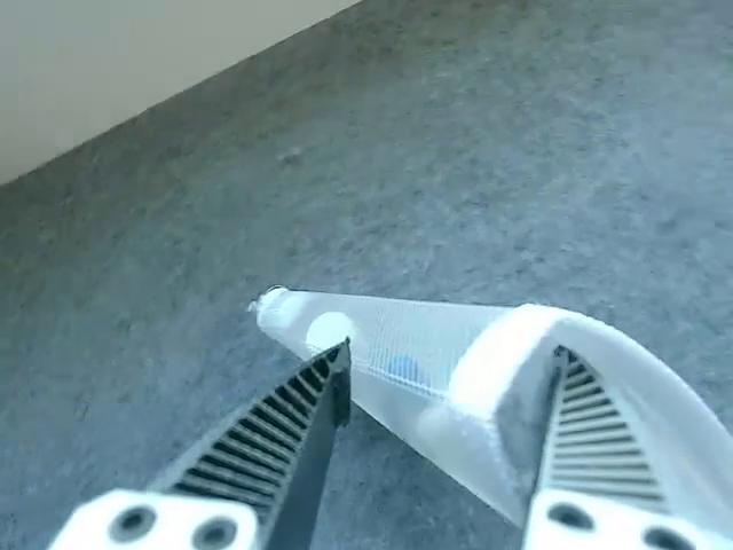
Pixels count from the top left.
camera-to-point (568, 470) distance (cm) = 8.3
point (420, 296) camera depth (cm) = 34.4
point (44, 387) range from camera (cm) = 36.8
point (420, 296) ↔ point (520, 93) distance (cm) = 18.4
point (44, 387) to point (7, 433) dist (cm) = 3.7
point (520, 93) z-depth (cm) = 40.1
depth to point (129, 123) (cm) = 46.8
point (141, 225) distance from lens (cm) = 41.5
